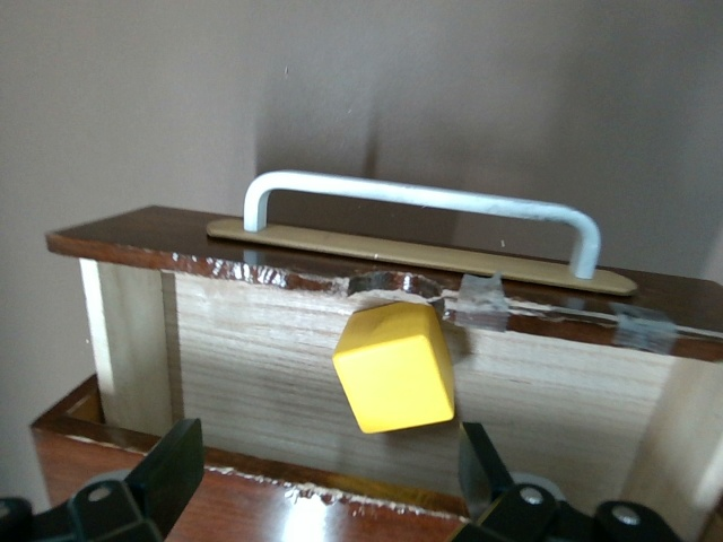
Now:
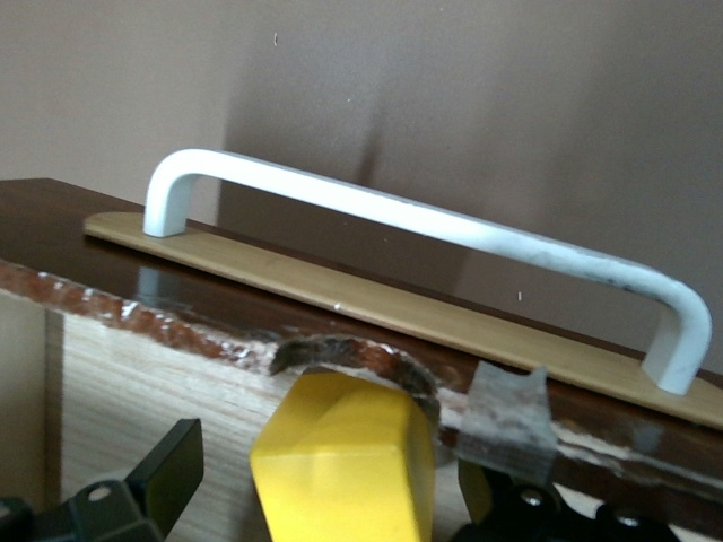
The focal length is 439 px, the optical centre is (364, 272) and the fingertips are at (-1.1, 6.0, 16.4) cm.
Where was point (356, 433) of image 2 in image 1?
[398, 334]
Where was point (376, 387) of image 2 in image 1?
[406, 306]
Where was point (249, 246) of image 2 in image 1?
[311, 230]
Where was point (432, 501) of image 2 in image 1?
[451, 378]
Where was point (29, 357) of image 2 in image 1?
[158, 332]
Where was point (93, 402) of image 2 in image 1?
[203, 360]
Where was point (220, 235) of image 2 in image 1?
[291, 226]
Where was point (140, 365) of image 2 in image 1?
[235, 327]
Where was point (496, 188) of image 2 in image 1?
[463, 168]
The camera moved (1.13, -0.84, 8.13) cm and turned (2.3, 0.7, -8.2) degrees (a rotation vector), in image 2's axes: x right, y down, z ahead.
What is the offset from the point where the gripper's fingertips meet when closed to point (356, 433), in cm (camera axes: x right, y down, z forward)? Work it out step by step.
Same point in image 1: (398, 334)
Lens distortion: small
Corrected for the turn = (398, 334) rotated by (-2.3, -0.7, 8.2) degrees = (382, 356)
Disparity in y = 356 - 433 = -77 px
Pixels from centre = 356 - 272 = 84 px
Depth = (focal length * move down - pixels from centre * move ahead) / disparity = (439 * (-0.84) - 84 * 8.13) / (-77) = (-368.76 - 682.92) / (-77) = -1051.68 / (-77) = 13.7 cm
Right of the camera = (x - centre x) * depth / focal length = (356 - 364) * 13.7 / 439 = -0.2 cm
Down from the camera = (y - centre y) * depth / focal length = (433 - 272) * 13.7 / 439 = 5.0 cm
Offset = (right, down, depth) - fingertips = (-0.2, 5.0, 13.7) - (-1.1, 6.0, 16.4) = (0.9, -1.0, -2.7) cm
Between the fingers? maybe
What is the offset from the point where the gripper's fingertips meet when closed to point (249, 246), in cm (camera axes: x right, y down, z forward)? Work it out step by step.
Same point in image 1: (311, 230)
Lens distortion: small
Corrected for the turn = (311, 230) rotated by (-2.3, -0.7, 8.2) degrees = (311, 240)
Disparity in x = 311 - 249 = 62 px
Pixels from centre = 311 - 364 = -53 px
Depth = (focal length * move right - pixels from centre * move ahead) / disparity = (439 * 1.13 - (-53) * 8.13) / 62 = (496.07 - (-430.89)) / 62 = 926.96 / 62 = 15.0 cm
Right of the camera = (x - centre x) * depth / focal length = (249 - 364) * 15.0 / 439 = -3.9 cm
Down from the camera = (y - centre y) * depth / focal length = (246 - 272) * 15.0 / 439 = -0.9 cm
Offset = (right, down, depth) - fingertips = (-3.9, -0.9, 15.0) - (-1.1, 6.0, 16.4) = (-2.8, -6.9, -1.4) cm
Between the fingers? no
